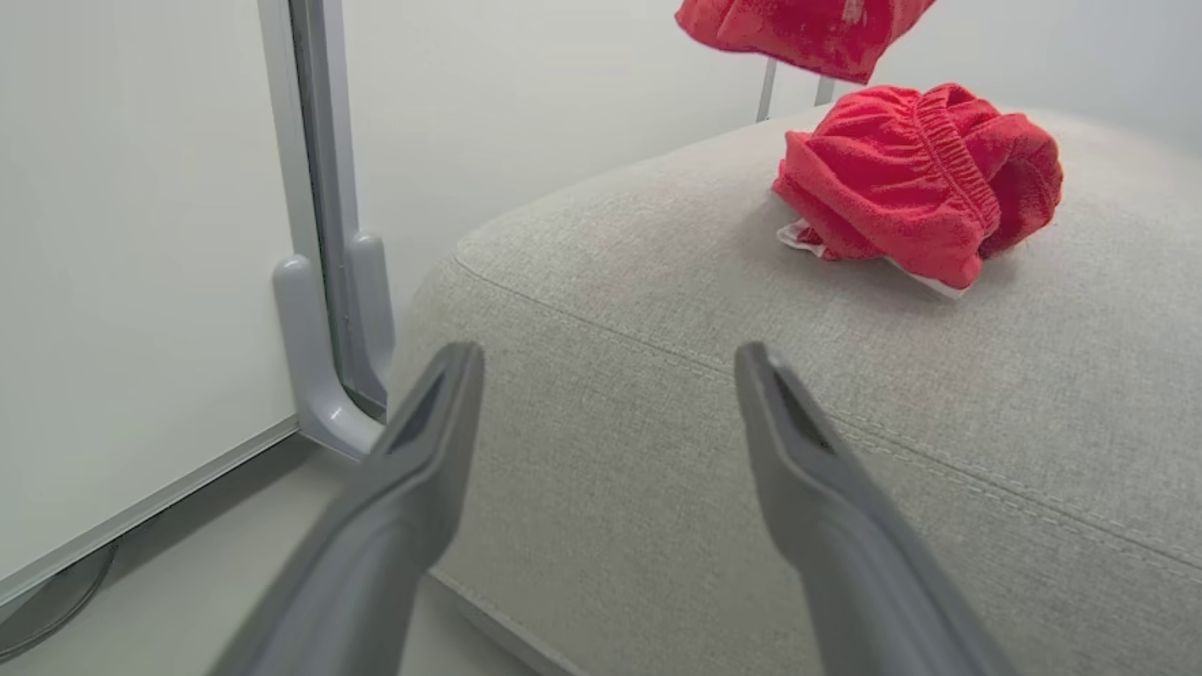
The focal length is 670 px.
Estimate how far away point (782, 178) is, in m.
0.35
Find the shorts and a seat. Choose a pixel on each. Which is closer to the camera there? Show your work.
Shorts: pixel (919, 177), depth ≈ 31.9 cm
Seat: pixel (984, 430), depth ≈ 26.8 cm
Comparison: 26.8 < 31.9
Answer: seat
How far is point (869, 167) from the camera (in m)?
0.33
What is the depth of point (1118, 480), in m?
0.25
